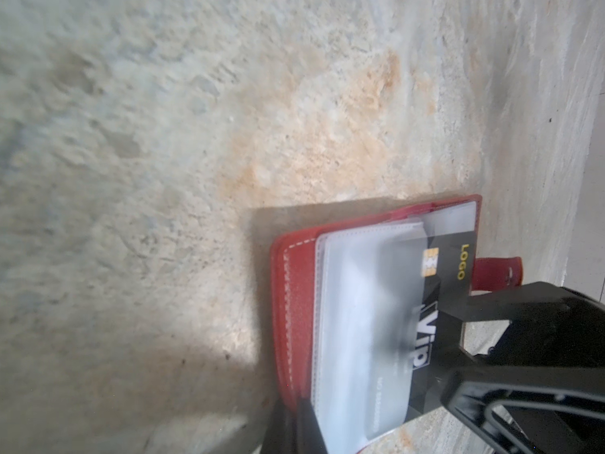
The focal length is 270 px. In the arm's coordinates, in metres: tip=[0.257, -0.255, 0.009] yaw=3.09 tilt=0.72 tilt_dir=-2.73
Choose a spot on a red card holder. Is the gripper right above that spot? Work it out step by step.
Red card holder: pixel (497, 273)
Going straight down, the gripper lands at: (285, 409)
Error right in the image ~ 0.124 m
Error up in the image ~ 0.032 m
Image right, in the arm's axes = (cos(yaw), sin(yaw)) = (cos(3.09), sin(3.09)) = (-0.999, 0.052)
Image up, in the arm's axes = (-sin(yaw), cos(yaw)) = (-0.052, -0.999)
Move = error right * image right + error up * image up = 0.124 * (-0.999, 0.052) + 0.032 * (-0.052, -0.999) = (-0.126, -0.026) m
Target = tip + move = (0.257, -0.255) + (-0.126, -0.026) = (0.131, -0.281) m
Length of the move = sqrt((-0.126)**2 + (-0.026)**2) = 0.129 m
Lined up (within 0.02 m)? 0.129 >= 0.02, so no
